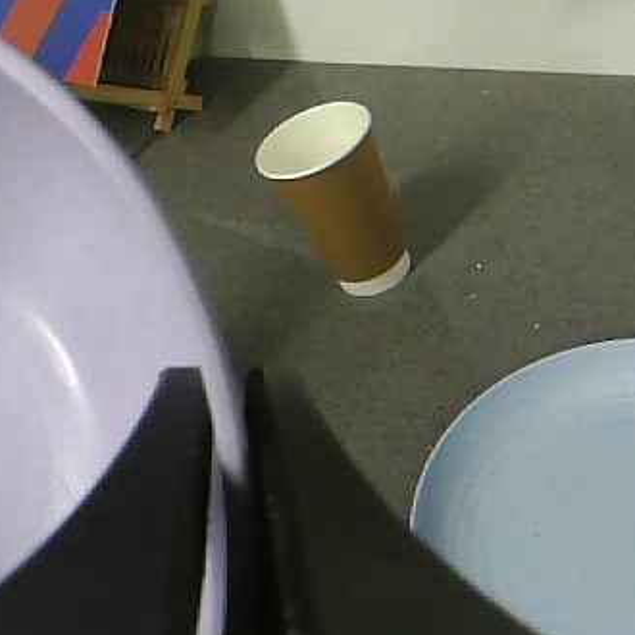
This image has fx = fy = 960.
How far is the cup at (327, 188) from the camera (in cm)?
73.0
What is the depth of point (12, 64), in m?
0.117
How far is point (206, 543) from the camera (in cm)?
9.6
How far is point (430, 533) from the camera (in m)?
0.501
